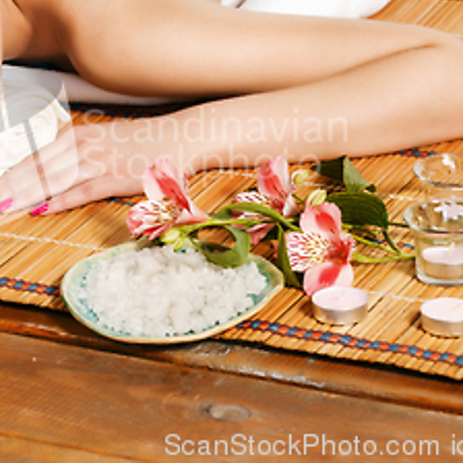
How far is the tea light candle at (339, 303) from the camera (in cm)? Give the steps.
Opposite edges: (312, 305), (367, 305)
Actual size ≈ 4.0 cm
Apparent size = 367 - 312 = 55 px
Focal length ≈ 2740 px
Distance = focal length · actual size / apparent size = 2740 · 4.0 / 55 = 199.3 cm
